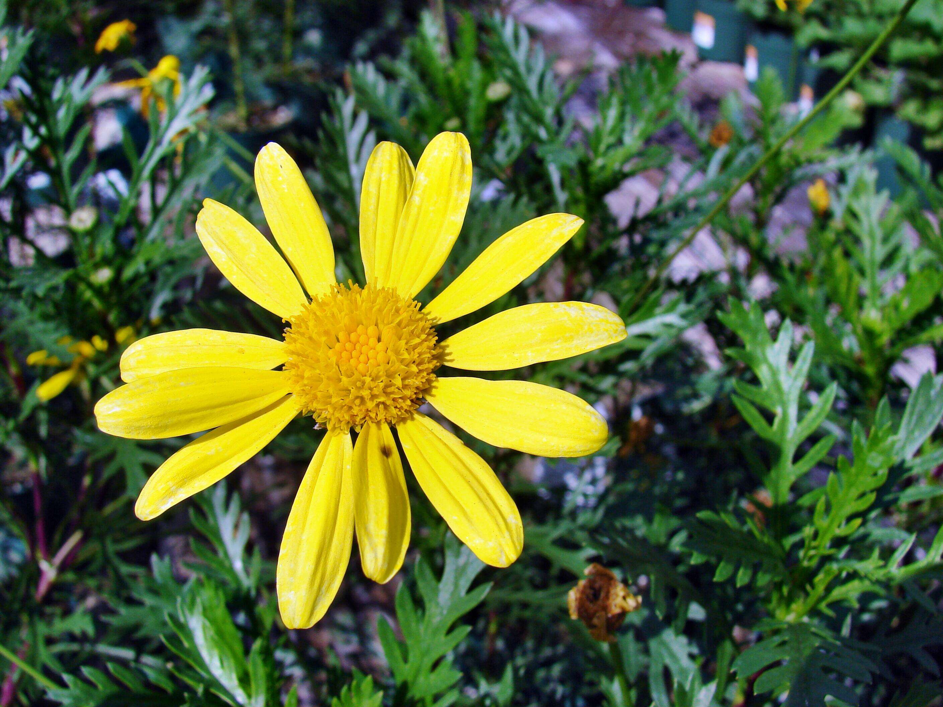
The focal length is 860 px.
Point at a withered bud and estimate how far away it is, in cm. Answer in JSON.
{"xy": [601, 602], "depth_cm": 10.7}
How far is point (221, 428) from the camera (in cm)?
10.1
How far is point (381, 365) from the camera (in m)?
0.10
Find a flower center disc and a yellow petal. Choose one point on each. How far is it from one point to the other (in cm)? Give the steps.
Flower center disc: at (360, 356), depth ≈ 10.5 cm
Yellow petal: at (188, 401), depth ≈ 9.6 cm
Offset across the image ≈ 1.9 cm
Depth offset = 10.5 - 9.6 = 0.9 cm
Straight-line distance = √(offset across the image² + depth offset²) = √(1.9² + 0.9²) = 2.1 cm
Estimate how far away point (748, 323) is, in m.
0.12
